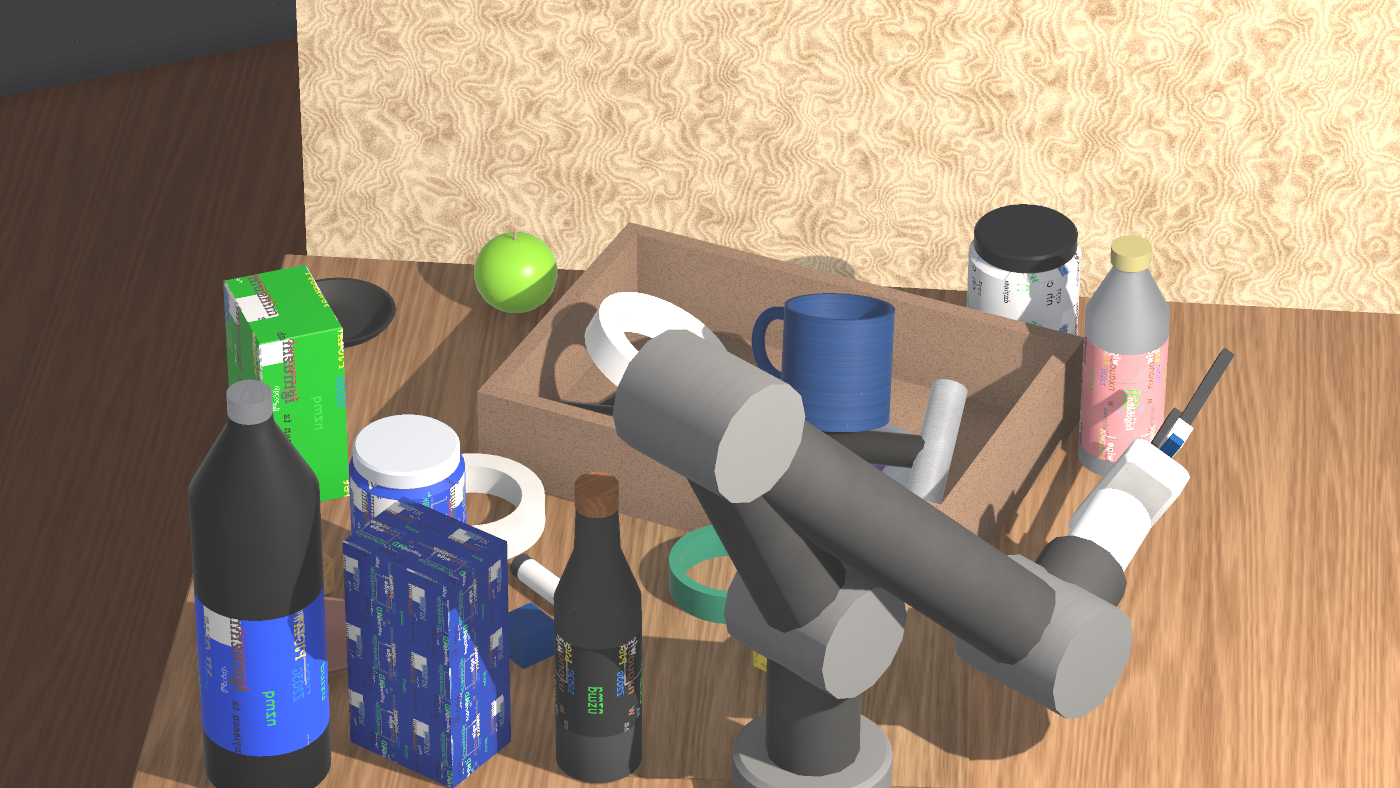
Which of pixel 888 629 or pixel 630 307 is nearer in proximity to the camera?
pixel 888 629

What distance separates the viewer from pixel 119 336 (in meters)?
5.91

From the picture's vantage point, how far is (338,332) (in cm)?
397.3

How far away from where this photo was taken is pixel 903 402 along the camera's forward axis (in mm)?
4154

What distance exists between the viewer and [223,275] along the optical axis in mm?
6011

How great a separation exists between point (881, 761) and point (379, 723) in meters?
0.35

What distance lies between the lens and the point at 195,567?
3675 mm

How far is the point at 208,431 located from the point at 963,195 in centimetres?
152.9

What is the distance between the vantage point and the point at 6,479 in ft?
18.65

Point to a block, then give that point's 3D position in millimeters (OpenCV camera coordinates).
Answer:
(530, 635), at (-120, 171, 3868)

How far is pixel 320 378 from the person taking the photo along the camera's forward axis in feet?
13.09

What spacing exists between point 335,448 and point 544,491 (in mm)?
160

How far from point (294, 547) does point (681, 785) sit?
1.092ft

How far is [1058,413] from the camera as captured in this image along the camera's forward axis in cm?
408.4

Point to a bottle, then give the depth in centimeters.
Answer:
(259, 603), 365.9 centimeters

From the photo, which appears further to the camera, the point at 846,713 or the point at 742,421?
the point at 846,713

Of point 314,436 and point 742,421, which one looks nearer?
point 742,421

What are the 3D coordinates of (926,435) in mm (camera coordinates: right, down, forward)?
(166, 30, 4001)

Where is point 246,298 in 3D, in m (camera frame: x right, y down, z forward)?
(-0.333, -0.070, 4.003)
